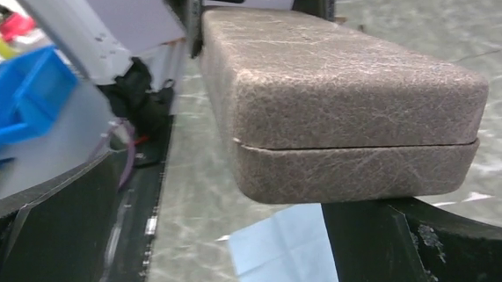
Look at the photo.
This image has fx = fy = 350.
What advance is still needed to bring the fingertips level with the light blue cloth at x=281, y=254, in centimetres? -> 6.2
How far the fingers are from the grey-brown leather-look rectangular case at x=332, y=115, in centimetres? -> 7.9
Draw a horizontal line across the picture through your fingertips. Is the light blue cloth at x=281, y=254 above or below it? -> below
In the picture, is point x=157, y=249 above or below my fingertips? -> below
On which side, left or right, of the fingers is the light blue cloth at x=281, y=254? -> right
